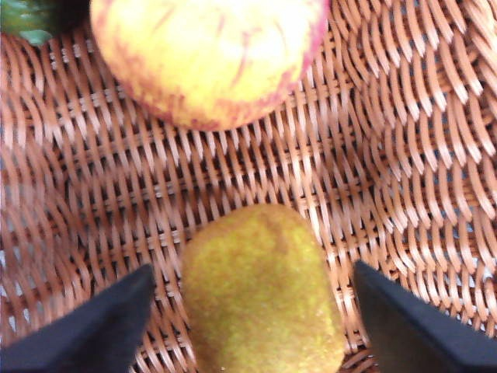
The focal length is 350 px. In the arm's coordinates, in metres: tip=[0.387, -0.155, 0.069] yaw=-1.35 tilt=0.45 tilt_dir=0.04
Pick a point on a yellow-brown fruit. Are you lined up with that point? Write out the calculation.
Yellow-brown fruit: at (261, 287)
Going straight down, the gripper lands at: (257, 271)
Offset right in the picture ≈ 0.000 m
Offset up in the picture ≈ -0.002 m
Picture right, in the arm's axes = (cos(yaw), sin(yaw)) = (cos(-1.35), sin(-1.35)) = (0.219, -0.976)
Picture up, in the arm's axes = (-sin(yaw), cos(yaw)) = (0.976, 0.219)
Move = offset right × picture right + offset up × picture up = 0.000 × (0.219, -0.976) + (-0.002) × (0.976, 0.219) = (-0.002, 0.000) m
New position = tip + move = (0.387, -0.155) + (-0.002, 0.000) = (0.385, -0.155) m
Distance to move = √((-0.002)² + 0.000²) = 0.002 m
Lined up (within 0.02 m)? 0.002 < 0.02, so yes
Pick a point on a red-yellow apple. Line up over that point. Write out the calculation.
Red-yellow apple: at (210, 54)
Going straight down, the gripper lands at: (257, 271)
Offset right in the picture ≈ -0.014 m
Offset up in the picture ≈ 0.060 m
Picture right, in the arm's axes = (cos(yaw), sin(yaw)) = (cos(-1.35), sin(-1.35)) = (0.219, -0.976)
Picture up, in the arm's axes = (-sin(yaw), cos(yaw)) = (0.976, 0.219)
Move = offset right × picture right + offset up × picture up = -0.014 × (0.219, -0.976) + 0.060 × (0.976, 0.219) = (0.055, 0.027) m
New position = tip + move = (0.387, -0.155) + (0.055, 0.027) = (0.442, -0.128) m
Distance to move = √(0.055² + 0.027²) = 0.061 m
Lined up before the move (within 0.02 m)? 0.061 ≥ 0.02, so no
